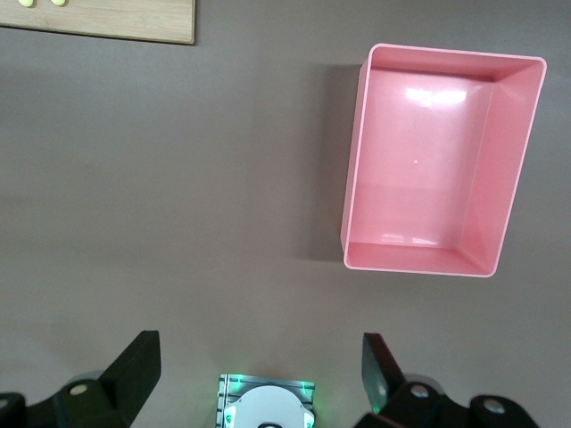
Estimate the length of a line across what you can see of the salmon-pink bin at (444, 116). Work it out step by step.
Actual size ≈ 32.1 cm
Edge pixels: (429, 273), (454, 51)
Size in the image = √((454 − 429)² + (273 − 51)²) = 223 px
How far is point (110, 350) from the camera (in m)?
0.681
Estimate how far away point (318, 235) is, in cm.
62.1
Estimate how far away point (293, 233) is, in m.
0.620
